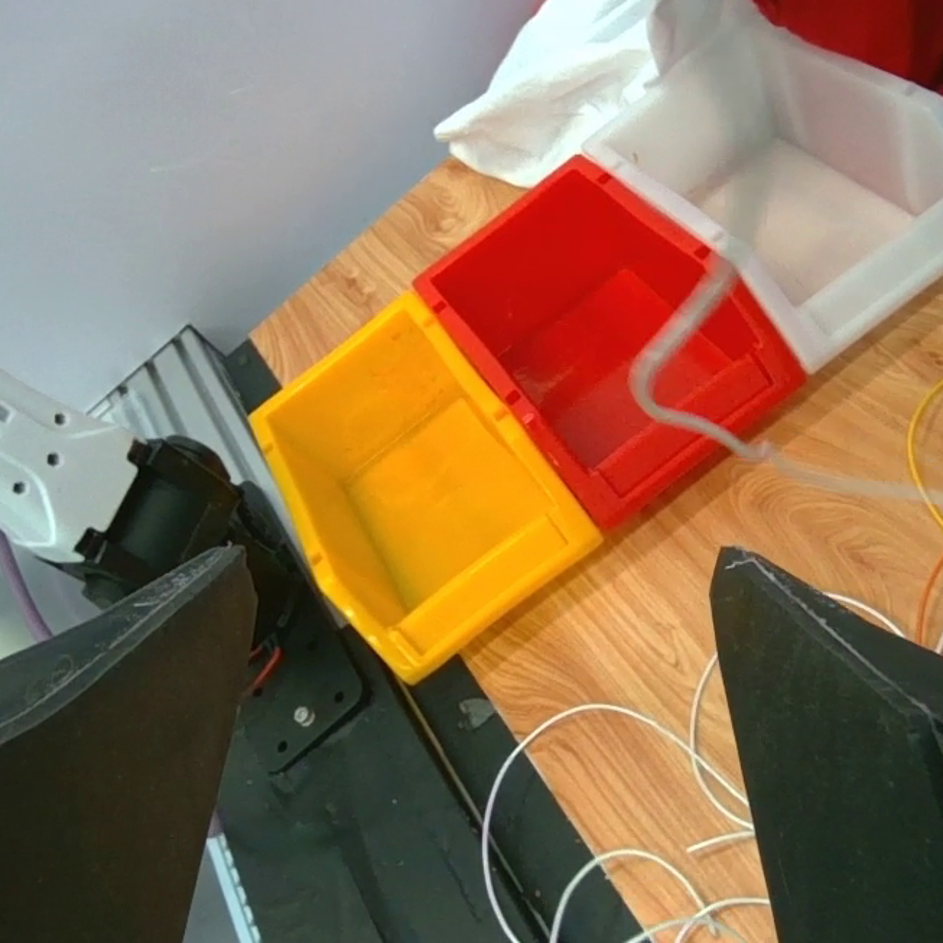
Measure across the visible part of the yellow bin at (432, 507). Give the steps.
Real span ≈ 12.1 cm
Edges: (310, 564), (509, 413)
Apparent span = √((509 − 310)² + (564 − 413)²) = 250 px
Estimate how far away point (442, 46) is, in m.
0.73
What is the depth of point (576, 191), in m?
0.53
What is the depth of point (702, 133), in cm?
54.8
